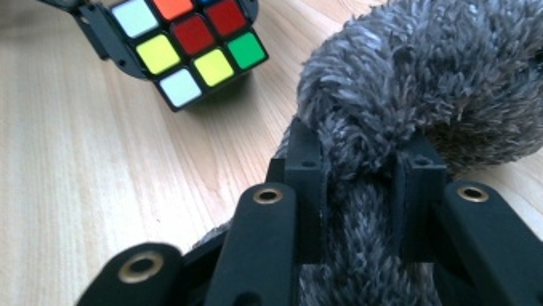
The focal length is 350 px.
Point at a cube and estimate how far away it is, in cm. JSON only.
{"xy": [193, 34], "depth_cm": 16.7}
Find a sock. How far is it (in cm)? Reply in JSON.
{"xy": [454, 72], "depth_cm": 8.0}
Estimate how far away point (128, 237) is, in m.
0.169
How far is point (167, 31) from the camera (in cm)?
16.4
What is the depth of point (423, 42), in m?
0.079
